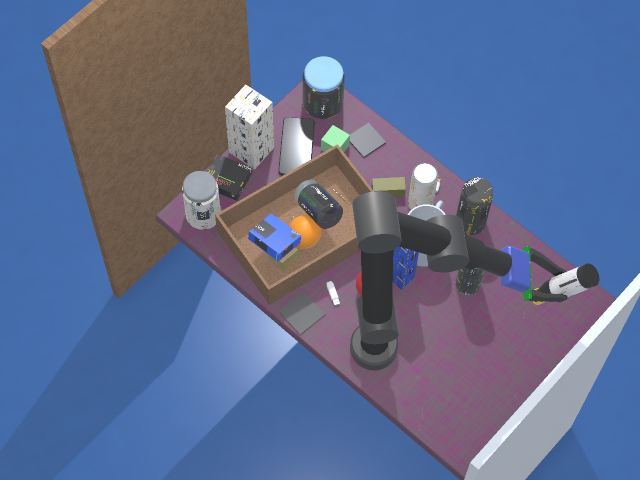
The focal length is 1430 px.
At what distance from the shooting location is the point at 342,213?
288.7 centimetres

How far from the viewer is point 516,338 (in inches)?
112.85

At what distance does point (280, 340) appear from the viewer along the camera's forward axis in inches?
144.57

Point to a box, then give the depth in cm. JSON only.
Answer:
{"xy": [250, 126], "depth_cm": 287.4}

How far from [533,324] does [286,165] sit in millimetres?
617

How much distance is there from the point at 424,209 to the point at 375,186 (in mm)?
141

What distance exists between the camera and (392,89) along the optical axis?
13.163 ft

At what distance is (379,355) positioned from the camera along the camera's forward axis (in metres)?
2.809

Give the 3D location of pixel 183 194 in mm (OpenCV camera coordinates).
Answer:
(-275, -92, 2873)

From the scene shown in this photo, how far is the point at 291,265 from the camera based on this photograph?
2.929 meters

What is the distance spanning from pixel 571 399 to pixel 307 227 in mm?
728

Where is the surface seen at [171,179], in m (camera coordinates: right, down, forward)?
(-0.364, -0.148, 3.497)

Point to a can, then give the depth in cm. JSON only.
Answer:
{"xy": [423, 185], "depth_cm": 287.0}

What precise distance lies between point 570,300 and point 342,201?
0.513 m

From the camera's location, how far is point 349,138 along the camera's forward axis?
3031 millimetres

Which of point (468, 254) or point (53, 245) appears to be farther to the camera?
point (53, 245)

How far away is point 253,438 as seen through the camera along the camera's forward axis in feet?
11.664

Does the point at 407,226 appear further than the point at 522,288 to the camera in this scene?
No

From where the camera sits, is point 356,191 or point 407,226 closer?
point 407,226
